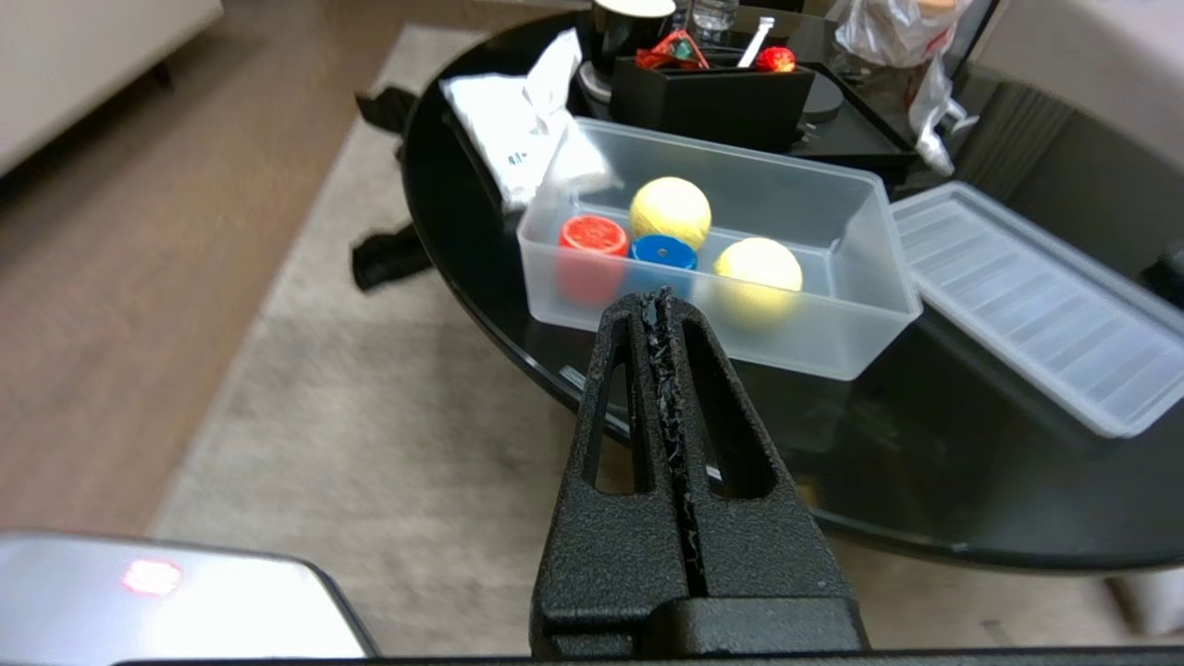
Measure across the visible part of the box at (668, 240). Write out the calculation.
True span ≈ 25.3 cm
Endpoints: (526, 213), (913, 288)
Span in the image = √((913 - 526)² + (288 - 213)²) = 394 px
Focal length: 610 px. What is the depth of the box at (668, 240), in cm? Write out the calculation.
Distance from the camera = focal length · true span / span in the image = 610 · 25.3 / 394 = 39.2 cm
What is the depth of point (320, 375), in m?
0.884
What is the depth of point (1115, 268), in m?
0.556
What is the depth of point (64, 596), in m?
0.433
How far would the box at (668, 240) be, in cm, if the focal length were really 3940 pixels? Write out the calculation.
Distance from the camera = focal length · true span / span in the image = 3940 · 25.3 / 394 = 253.0 cm
